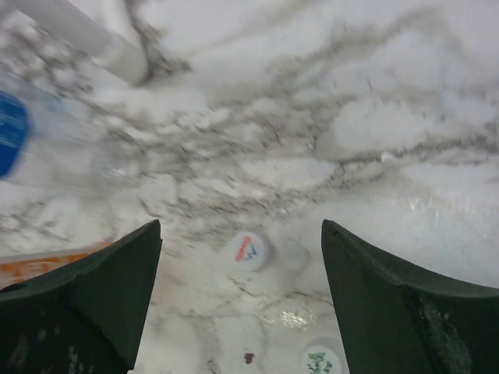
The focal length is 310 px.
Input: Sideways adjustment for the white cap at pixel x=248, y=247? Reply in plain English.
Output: 0.3 cm right or so.
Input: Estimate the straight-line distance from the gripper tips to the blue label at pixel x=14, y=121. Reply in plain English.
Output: roughly 17.1 cm
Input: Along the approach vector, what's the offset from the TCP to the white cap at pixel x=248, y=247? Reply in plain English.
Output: The white cap at pixel x=248, y=247: 4.3 cm.
